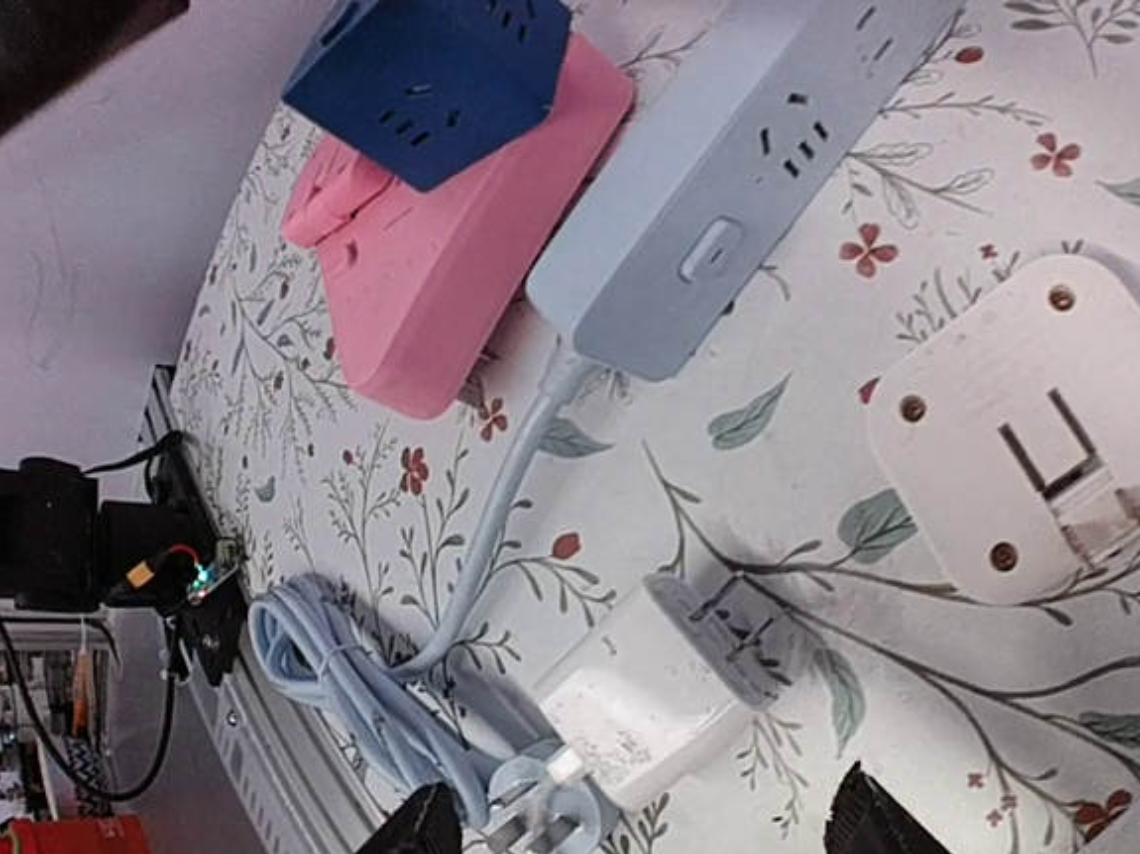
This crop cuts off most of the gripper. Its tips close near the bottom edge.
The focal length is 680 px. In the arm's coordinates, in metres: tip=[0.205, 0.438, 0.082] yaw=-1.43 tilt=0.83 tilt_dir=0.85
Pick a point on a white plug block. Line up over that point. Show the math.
White plug block: pixel (665, 686)
Where the gripper would land: (817, 721)
Gap right in the image ≈ -0.023 m
Gap up in the image ≈ 0.013 m
Image right, in the arm's axes = (cos(yaw), sin(yaw)) = (cos(-1.43), sin(-1.43)) = (0.140, -0.990)
Image up, in the arm's axes = (-sin(yaw), cos(yaw)) = (0.990, 0.140)
Move = gap right × image right + gap up × image up = -0.023 × (0.140, -0.990) + 0.013 × (0.990, 0.140) = (0.010, 0.025) m
Goal = tip + move = (0.205, 0.438) + (0.010, 0.025) = (0.215, 0.463) m
Length of the move = √(0.010² + 0.025²) = 0.027 m
Lined up to begin with (within 0.02 m)? 0.027 ≥ 0.02, so no
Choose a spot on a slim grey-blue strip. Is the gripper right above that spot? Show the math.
Slim grey-blue strip: pixel (732, 179)
Where the gripper would land: (817, 721)
Gap right in the image ≈ 0.002 m
Gap up in the image ≈ 0.125 m
Image right, in the arm's axes = (cos(yaw), sin(yaw)) = (cos(-1.43), sin(-1.43)) = (0.140, -0.990)
Image up, in the arm's axes = (-sin(yaw), cos(yaw)) = (0.990, 0.140)
Move = gap right × image right + gap up × image up = 0.002 × (0.140, -0.990) + 0.125 × (0.990, 0.140) = (0.124, 0.016) m
Goal = tip + move = (0.205, 0.438) + (0.124, 0.016) = (0.329, 0.454) m
Length of the move = √(0.124² + 0.016²) = 0.125 m
Lined up (within 0.02 m)? 0.125 ≥ 0.02, so no
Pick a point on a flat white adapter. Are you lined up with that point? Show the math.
Flat white adapter: pixel (1039, 448)
Where the gripper would land: (817, 721)
Gap right in the image ≈ 0.057 m
Gap up in the image ≈ 0.058 m
Image right, in the arm's axes = (cos(yaw), sin(yaw)) = (cos(-1.43), sin(-1.43)) = (0.140, -0.990)
Image up, in the arm's axes = (-sin(yaw), cos(yaw)) = (0.990, 0.140)
Move = gap right × image right + gap up × image up = 0.057 × (0.140, -0.990) + 0.058 × (0.990, 0.140) = (0.065, -0.048) m
Goal = tip + move = (0.205, 0.438) + (0.065, -0.048) = (0.270, 0.390) m
Length of the move = √(0.065² + (-0.048)²) = 0.081 m
Lined up (within 0.02 m)? 0.081 ≥ 0.02, so no
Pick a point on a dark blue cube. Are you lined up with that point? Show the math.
Dark blue cube: pixel (437, 68)
Where the gripper would land: (817, 721)
Gap right in the image ≈ -0.059 m
Gap up in the image ≈ 0.167 m
Image right, in the arm's axes = (cos(yaw), sin(yaw)) = (cos(-1.43), sin(-1.43)) = (0.140, -0.990)
Image up, in the arm's axes = (-sin(yaw), cos(yaw)) = (0.990, 0.140)
Move = gap right × image right + gap up × image up = -0.059 × (0.140, -0.990) + 0.167 × (0.990, 0.140) = (0.157, 0.082) m
Goal = tip + move = (0.205, 0.438) + (0.157, 0.082) = (0.362, 0.520) m
Length of the move = √(0.157² + 0.082²) = 0.177 m
Lined up (within 0.02 m)? 0.177 ≥ 0.02, so no
